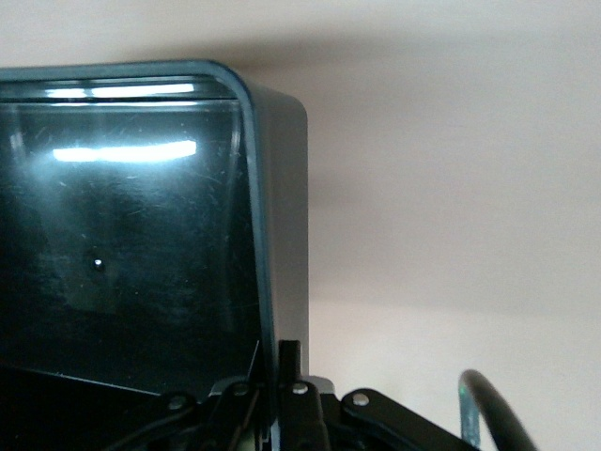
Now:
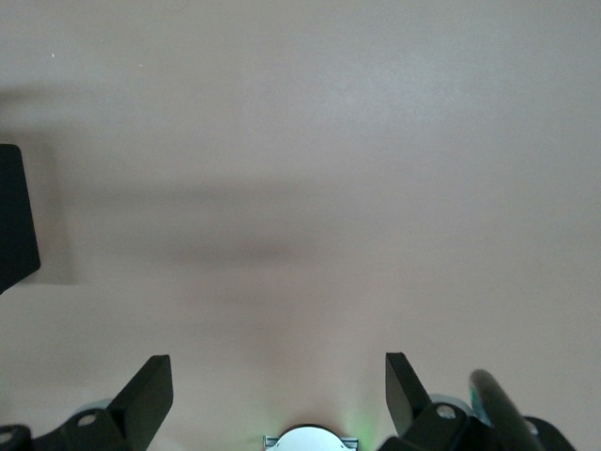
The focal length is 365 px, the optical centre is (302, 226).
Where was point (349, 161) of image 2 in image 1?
[352, 128]
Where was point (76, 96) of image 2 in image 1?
out of view
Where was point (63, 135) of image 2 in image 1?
out of view
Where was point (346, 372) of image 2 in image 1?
hidden
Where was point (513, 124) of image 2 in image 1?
out of view
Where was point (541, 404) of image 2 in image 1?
out of view
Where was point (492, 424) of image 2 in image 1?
on the gripper
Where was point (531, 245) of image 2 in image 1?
out of view
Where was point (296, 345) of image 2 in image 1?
hidden
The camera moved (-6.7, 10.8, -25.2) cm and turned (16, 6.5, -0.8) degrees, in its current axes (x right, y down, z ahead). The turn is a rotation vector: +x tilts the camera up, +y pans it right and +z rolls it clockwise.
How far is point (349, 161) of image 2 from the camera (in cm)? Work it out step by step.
In image 1: (352, 128)
Lens distortion: small
Corrected for the turn = (352, 128) rotated by (-16, -6.5, 0.8) degrees = (310, 233)
Disparity in y = 233 - 161 = 72 px
Pixels from centre = 233 - 226 = 7 px
Depth = (focal length × move down - pixels from centre × move ahead) / disparity = (365 × 10.8 - 7 × (-25.2)) / 72 = (3942 - (-176.4)) / 72 = 4118.4 / 72 = 57.2 cm
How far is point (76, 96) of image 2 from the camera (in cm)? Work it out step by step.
In image 1: out of view, so can't triangulate
Estimated depth ≈ 56.8 cm
